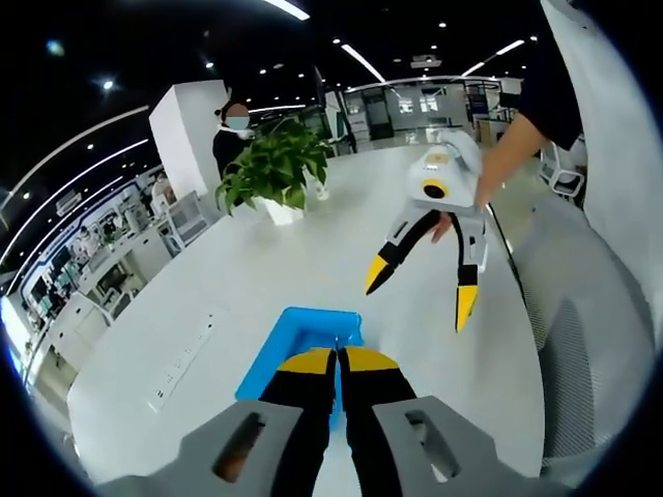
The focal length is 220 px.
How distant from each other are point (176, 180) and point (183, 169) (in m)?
0.33

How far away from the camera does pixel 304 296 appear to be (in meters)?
0.41

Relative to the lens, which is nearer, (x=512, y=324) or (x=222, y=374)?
(x=512, y=324)

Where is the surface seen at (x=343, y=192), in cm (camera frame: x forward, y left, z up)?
(89.1, -3.1, 24.2)

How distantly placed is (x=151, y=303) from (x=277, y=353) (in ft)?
1.93

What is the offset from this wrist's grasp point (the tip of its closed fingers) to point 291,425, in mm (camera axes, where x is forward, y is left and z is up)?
(-69, 16, 9)

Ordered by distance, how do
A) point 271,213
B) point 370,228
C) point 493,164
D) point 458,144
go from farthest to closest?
1. point 271,213
2. point 370,228
3. point 493,164
4. point 458,144

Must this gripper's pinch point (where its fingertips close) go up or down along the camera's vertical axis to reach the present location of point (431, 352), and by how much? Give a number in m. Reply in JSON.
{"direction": "down", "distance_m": 0.080}

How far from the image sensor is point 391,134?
548.2 centimetres

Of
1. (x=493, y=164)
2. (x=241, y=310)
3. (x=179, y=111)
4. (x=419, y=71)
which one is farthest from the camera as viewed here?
(x=419, y=71)

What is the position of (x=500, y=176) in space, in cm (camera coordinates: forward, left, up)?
(22.1, -22.2, 9.9)

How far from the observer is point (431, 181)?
190 millimetres

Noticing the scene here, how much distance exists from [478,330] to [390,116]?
6405 mm

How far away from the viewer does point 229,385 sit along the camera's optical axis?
268 millimetres

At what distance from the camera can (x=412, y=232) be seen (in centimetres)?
25.7

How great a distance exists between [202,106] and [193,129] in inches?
18.08

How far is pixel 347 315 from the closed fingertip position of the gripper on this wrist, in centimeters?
17.2

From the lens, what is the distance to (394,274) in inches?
15.87

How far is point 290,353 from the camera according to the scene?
0.30 metres

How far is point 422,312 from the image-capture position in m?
0.32

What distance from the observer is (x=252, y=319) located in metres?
0.39

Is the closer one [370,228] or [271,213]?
[370,228]

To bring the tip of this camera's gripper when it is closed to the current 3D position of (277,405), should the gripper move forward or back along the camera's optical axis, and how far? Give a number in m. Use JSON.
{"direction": "back", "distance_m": 0.060}

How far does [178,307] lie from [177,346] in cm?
16.4

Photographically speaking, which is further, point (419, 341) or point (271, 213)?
point (271, 213)

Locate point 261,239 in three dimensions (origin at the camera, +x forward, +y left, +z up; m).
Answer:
(0.695, 0.246, 0.034)

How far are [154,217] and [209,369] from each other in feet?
10.51
